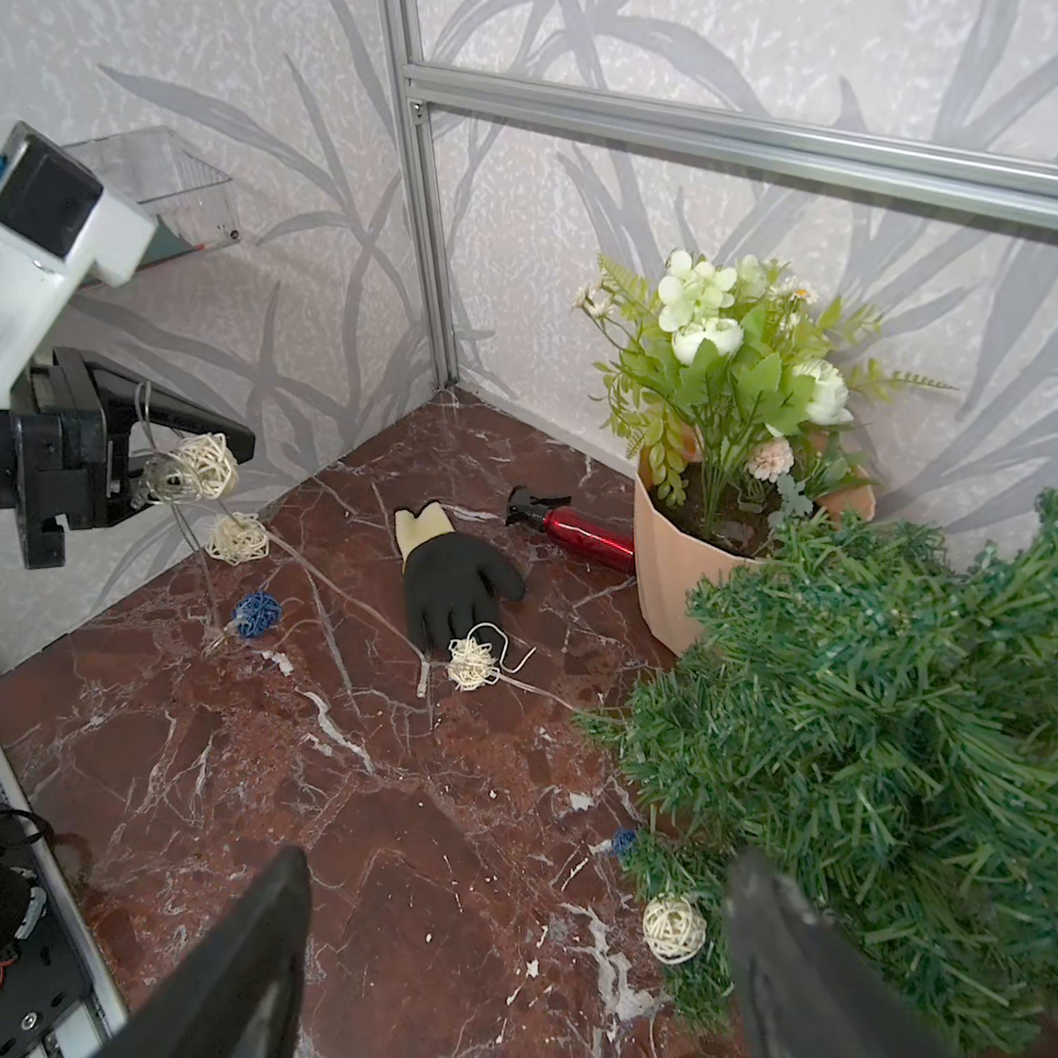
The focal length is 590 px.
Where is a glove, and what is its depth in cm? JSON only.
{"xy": [459, 575], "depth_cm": 66.4}
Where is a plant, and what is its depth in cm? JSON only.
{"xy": [889, 725], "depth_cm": 25.0}
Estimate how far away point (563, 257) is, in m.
0.745
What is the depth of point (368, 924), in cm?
47.1
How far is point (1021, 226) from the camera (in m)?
0.448
